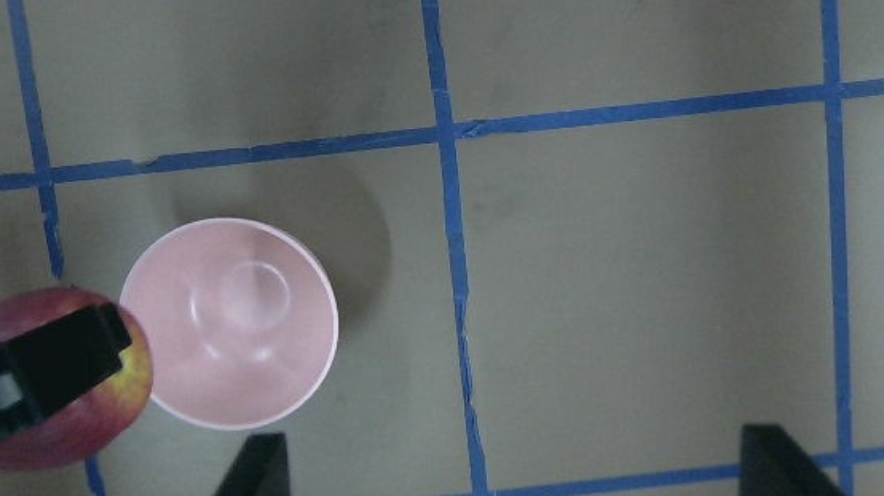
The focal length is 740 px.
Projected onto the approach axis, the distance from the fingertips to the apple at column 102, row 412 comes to 6.2 in.
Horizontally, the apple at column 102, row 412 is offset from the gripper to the left.
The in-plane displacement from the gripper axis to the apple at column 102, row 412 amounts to 6.6 in to the left and 2.4 in down.
